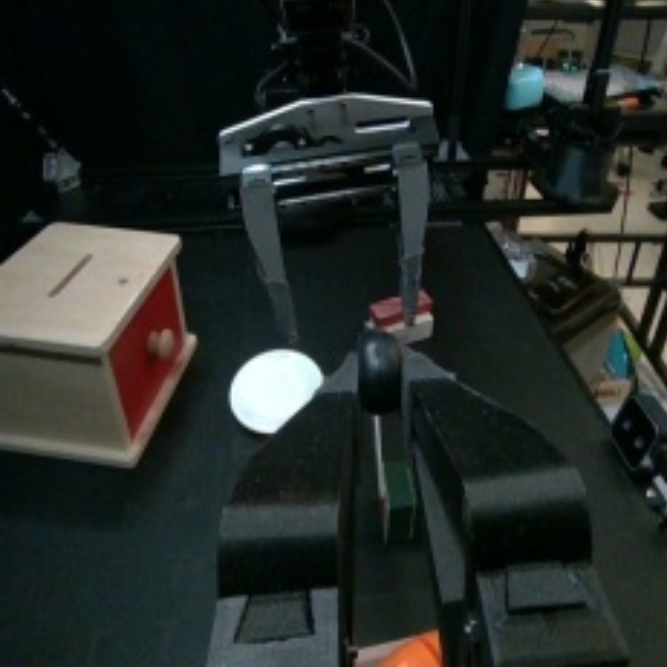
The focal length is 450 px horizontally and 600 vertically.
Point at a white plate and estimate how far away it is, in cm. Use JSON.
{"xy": [269, 388], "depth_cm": 48.1}
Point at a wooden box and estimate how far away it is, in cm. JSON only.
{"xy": [96, 342], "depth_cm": 35.5}
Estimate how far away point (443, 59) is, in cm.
85.8
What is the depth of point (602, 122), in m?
0.815
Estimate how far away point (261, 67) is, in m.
0.788
